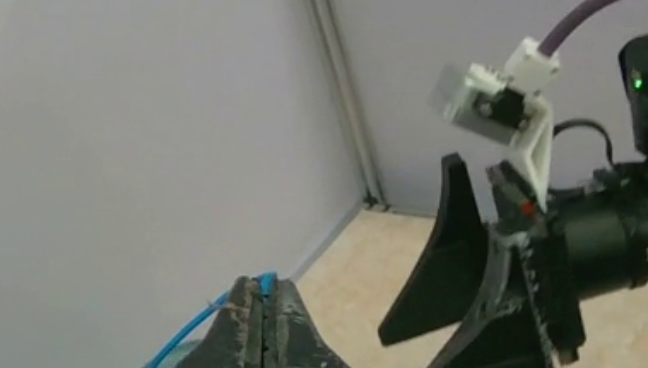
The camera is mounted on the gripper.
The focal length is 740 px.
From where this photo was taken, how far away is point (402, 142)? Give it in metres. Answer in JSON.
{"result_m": 1.145}
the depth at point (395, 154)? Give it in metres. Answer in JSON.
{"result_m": 1.165}
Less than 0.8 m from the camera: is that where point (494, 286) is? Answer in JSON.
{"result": true}
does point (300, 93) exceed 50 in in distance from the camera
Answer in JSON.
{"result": false}
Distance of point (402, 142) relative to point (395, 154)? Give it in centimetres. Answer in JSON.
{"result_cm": 2.8}
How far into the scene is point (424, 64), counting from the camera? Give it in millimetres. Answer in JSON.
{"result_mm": 1042}
